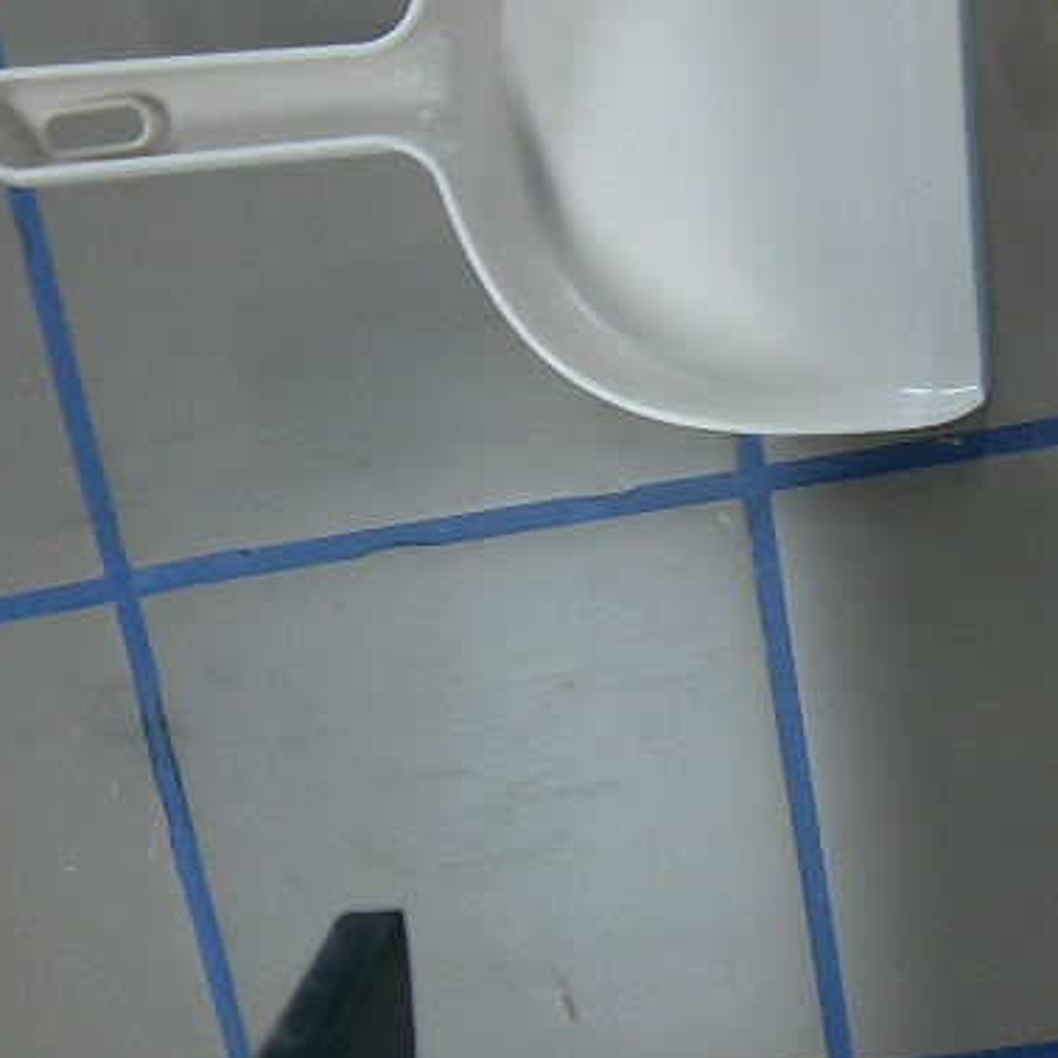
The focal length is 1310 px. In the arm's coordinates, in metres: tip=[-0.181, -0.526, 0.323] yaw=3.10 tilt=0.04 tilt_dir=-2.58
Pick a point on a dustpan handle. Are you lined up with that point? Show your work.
Dustpan handle: pixel (177, 113)
Where the gripper would land: (732, 542)
Gap right in the image ~ -0.166 m
Gap up in the image ~ 0.141 m
Image right, in the arm's axes = (cos(yaw), sin(yaw)) = (cos(3.10), sin(3.10)) = (-0.999, 0.042)
Image up, in the arm's axes = (-sin(yaw), cos(yaw)) = (-0.042, -0.999)
Move = gap right * image right + gap up * image up = -0.166 * (-0.999, 0.042) + 0.141 * (-0.042, -0.999) = (0.160, -0.148) m
Target = tip + move = (-0.181, -0.526) + (0.160, -0.148) = (-0.021, -0.674) m
Distance to move = sqrt(0.160**2 + (-0.148)**2) = 0.218 m
Lined up (within 0.02 m)? 0.218 >= 0.02, so no
